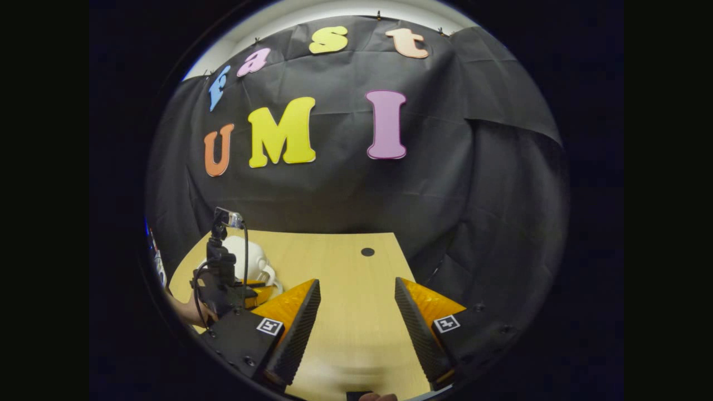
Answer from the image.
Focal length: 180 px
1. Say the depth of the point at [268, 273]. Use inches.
Roughly 17.8 in
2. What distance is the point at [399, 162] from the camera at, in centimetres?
Roughly 77.0 cm
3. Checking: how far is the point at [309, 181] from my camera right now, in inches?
Roughly 30.4 in
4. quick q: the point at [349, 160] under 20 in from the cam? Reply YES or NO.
NO
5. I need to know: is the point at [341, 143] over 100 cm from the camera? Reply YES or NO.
NO
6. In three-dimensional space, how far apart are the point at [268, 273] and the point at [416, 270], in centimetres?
Roughly 95.8 cm
